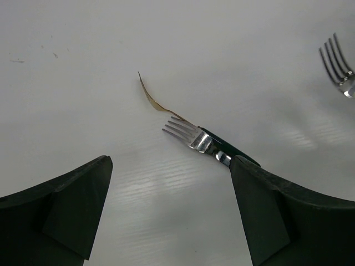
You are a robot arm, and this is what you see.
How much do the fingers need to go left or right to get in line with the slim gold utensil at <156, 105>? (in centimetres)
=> 2.3 centimetres left
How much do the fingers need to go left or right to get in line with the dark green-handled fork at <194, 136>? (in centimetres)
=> 2.5 centimetres right
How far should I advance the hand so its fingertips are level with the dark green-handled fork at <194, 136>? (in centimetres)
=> 8.7 centimetres
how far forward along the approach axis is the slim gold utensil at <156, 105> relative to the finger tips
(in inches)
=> 4.9 inches
